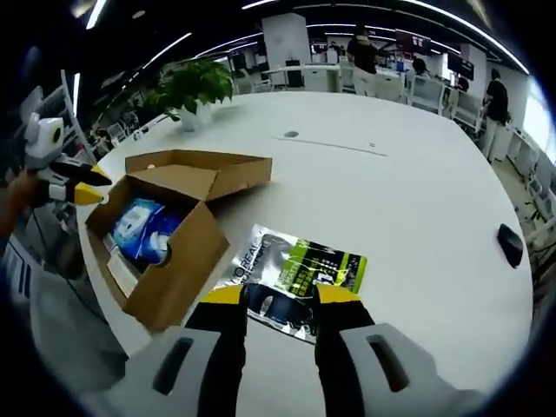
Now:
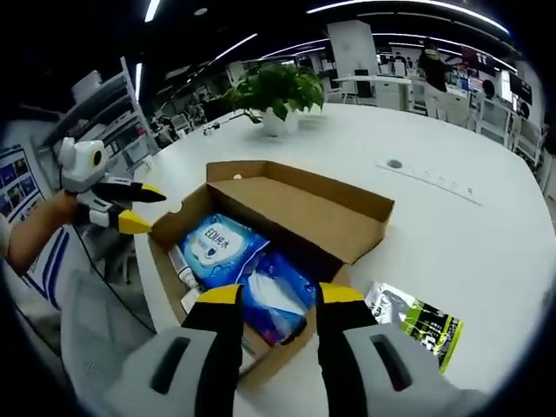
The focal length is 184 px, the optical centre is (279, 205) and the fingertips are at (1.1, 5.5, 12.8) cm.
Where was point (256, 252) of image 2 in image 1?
[154, 215]
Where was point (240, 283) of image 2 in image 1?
[143, 240]
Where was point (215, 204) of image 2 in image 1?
[133, 191]
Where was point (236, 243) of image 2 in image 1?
[144, 214]
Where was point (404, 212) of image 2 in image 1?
[291, 170]
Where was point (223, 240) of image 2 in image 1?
[137, 215]
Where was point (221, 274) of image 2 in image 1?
[134, 239]
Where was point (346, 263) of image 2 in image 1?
[200, 201]
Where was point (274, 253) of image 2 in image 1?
[171, 216]
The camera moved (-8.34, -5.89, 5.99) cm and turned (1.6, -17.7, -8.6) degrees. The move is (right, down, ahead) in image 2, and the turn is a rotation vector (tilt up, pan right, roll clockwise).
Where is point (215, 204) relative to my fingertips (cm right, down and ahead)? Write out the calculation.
In image 1: (133, 191)
Lens distortion: too large to triangulate
Depth by eye ≈ 35.0 cm
Right of the camera ≈ -12.7 cm
Down from the camera ≈ -0.1 cm
Offset = (right, down, depth) − fingertips = (-12.7, -0.1, 35.0) − (1.1, 5.5, 12.8) = (-13.8, -5.6, 22.2) cm
Between the fingers? no
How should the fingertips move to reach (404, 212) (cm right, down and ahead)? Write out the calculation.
In image 1: (291, 170)
Lens distortion: too large to triangulate
Depth by eye ≈ 27.1 cm
Right of the camera ≈ 22.3 cm
Down from the camera ≈ 1.3 cm
Offset = (right, down, depth) − fingertips = (22.3, 1.3, 27.1) − (1.1, 5.5, 12.8) = (21.2, -4.2, 14.3) cm
Between the fingers? no
